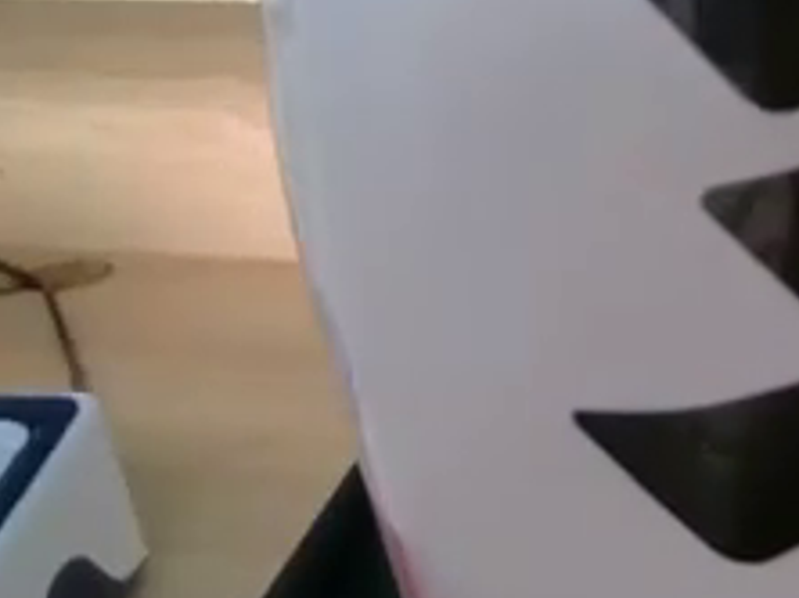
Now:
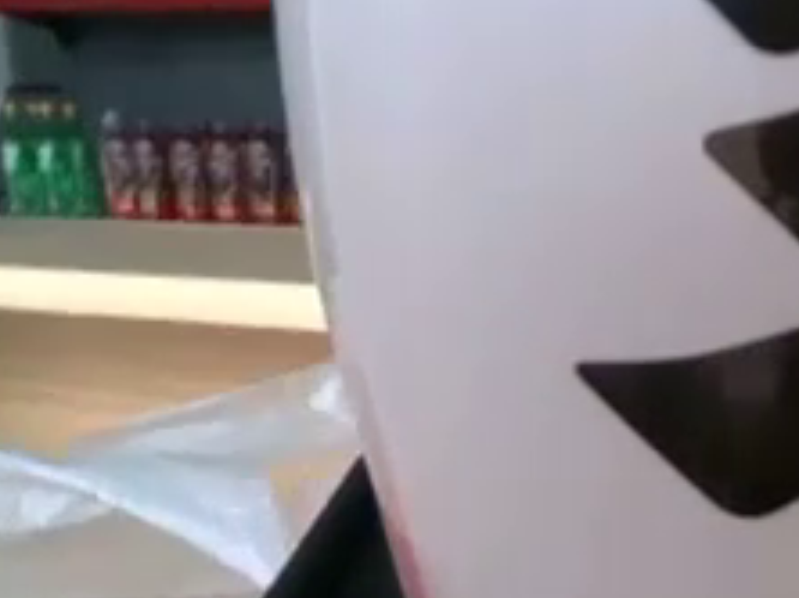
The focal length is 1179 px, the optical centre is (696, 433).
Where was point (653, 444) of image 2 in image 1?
moved
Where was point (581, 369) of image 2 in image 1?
moved
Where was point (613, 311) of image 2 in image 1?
moved
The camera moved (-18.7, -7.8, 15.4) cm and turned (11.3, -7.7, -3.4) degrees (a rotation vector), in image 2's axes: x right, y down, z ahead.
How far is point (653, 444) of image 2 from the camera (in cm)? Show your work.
In image 1: it moved, so can't triangulate
Depth ≈ 6.4 cm
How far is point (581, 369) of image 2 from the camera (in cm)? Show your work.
In image 1: it moved, so can't triangulate
Depth ≈ 6.2 cm
